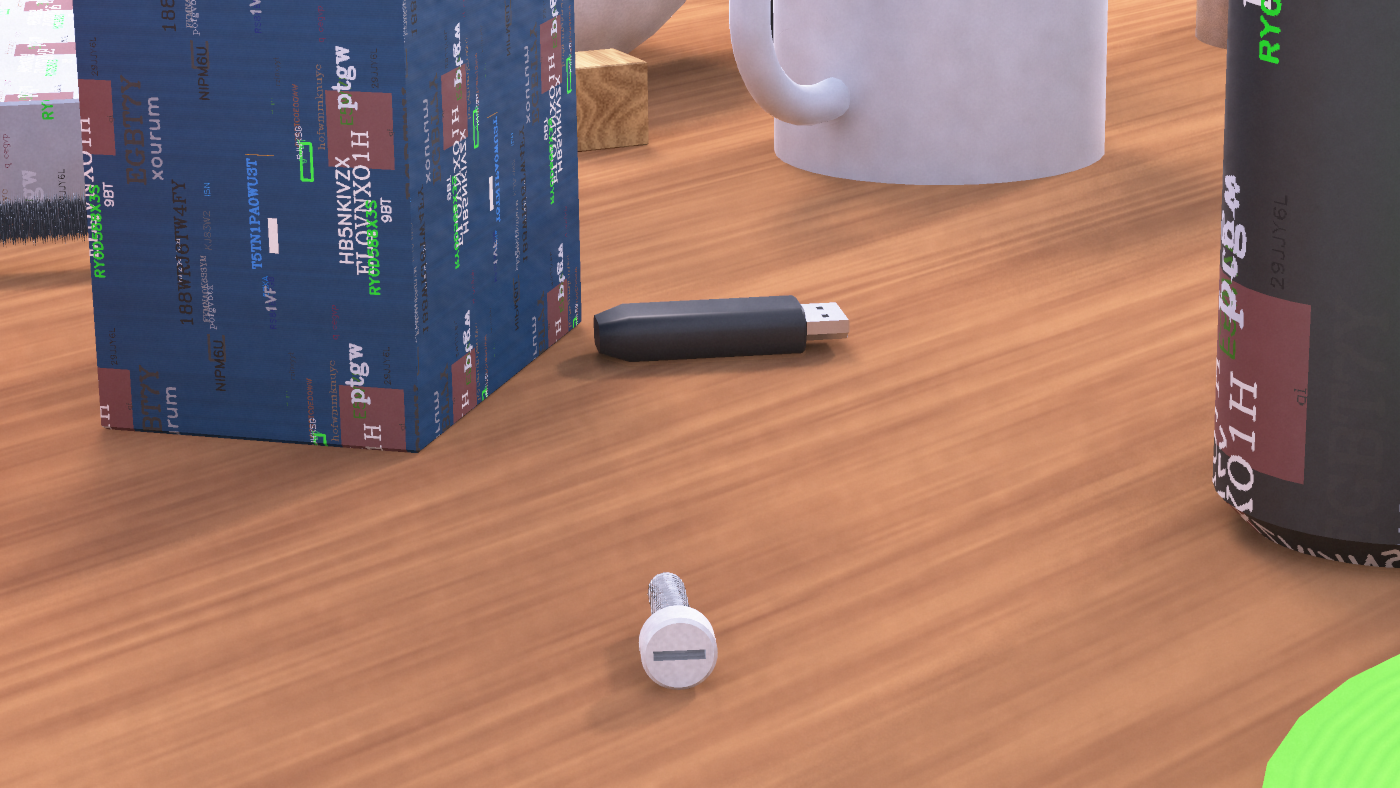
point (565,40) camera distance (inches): 25.9
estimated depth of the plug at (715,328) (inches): 25.6
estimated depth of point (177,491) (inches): 22.6
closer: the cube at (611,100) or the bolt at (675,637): bolt
